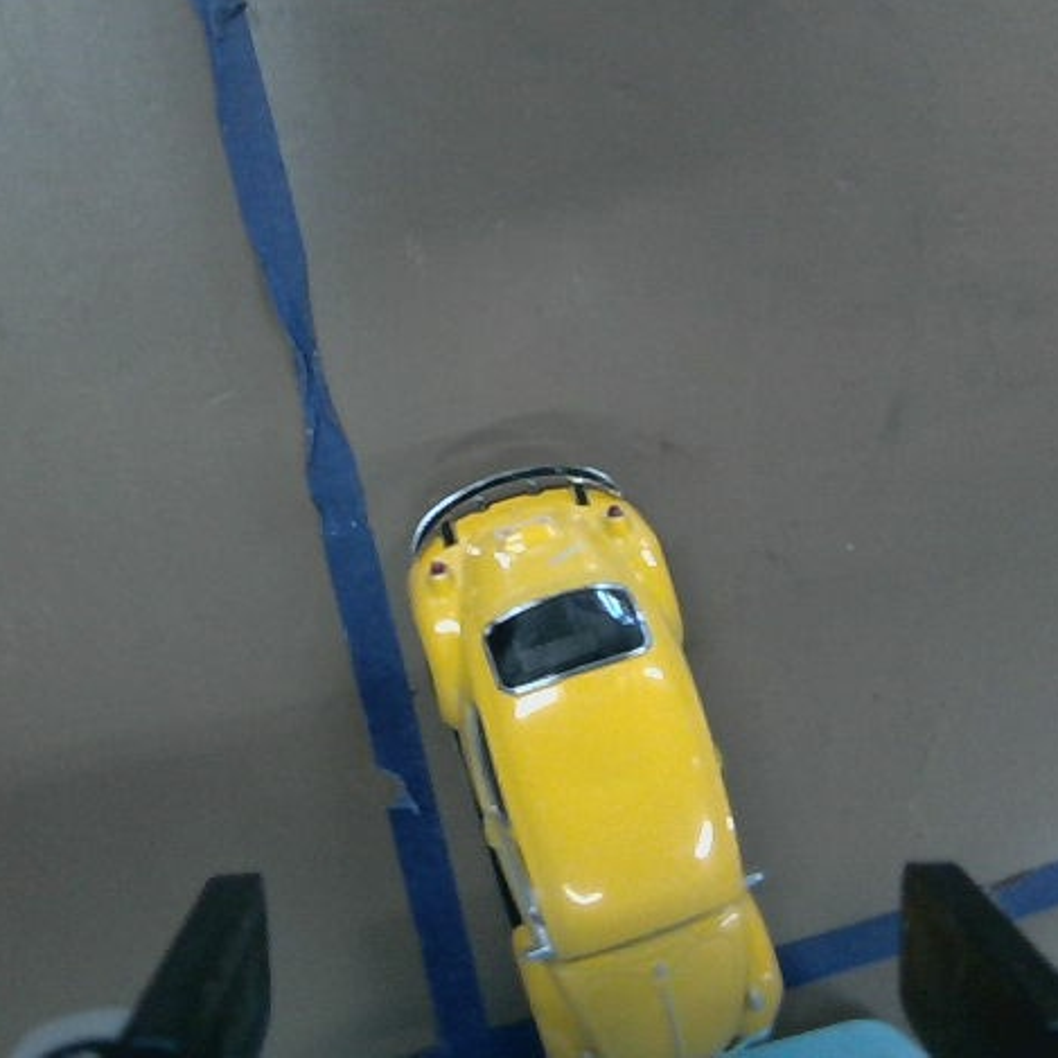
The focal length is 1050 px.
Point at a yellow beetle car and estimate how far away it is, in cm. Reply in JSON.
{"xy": [542, 594], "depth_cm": 18.3}
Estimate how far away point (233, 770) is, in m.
0.207
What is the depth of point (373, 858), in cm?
21.1
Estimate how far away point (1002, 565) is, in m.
0.221
